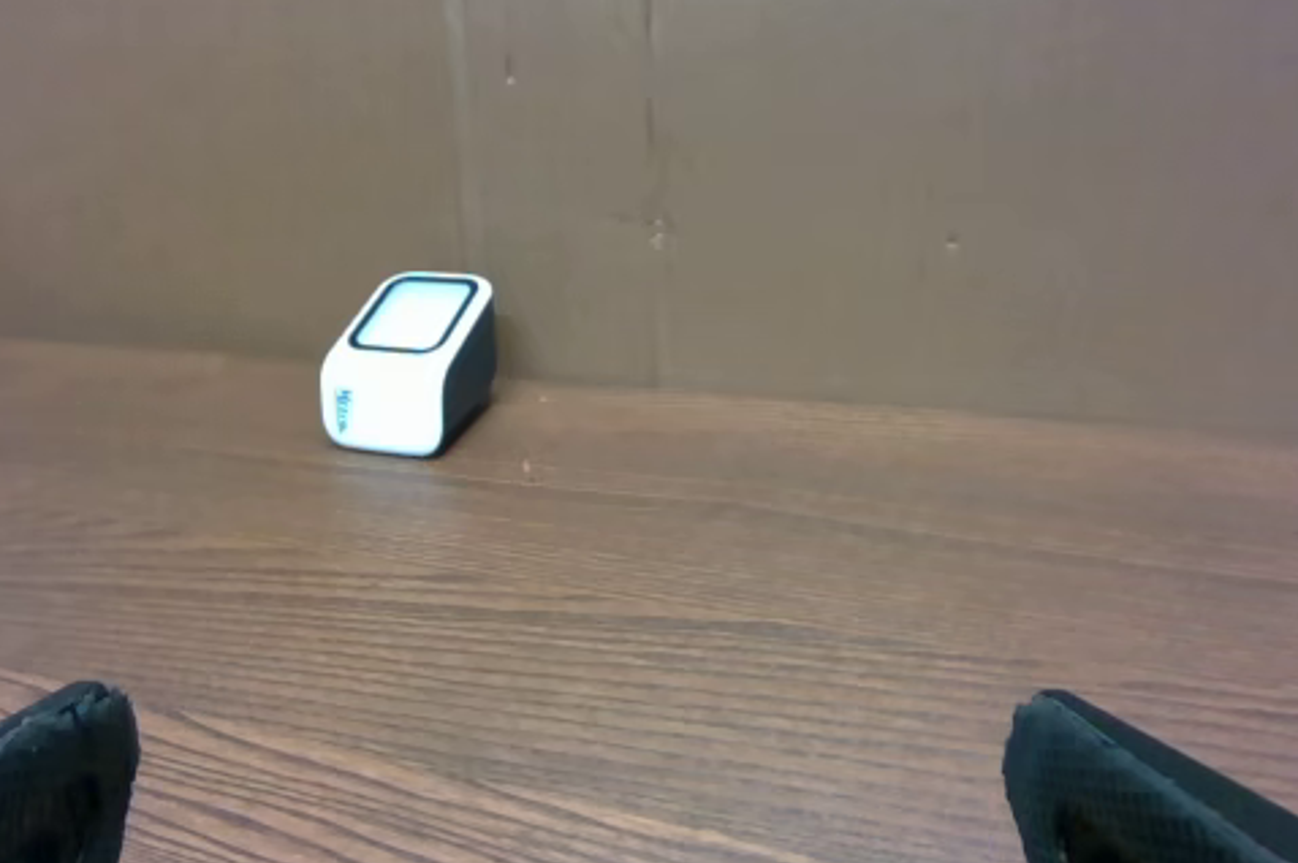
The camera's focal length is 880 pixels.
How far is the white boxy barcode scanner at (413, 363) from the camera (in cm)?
59.2
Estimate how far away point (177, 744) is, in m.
0.35
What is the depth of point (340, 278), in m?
0.72
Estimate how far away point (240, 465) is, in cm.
58.0
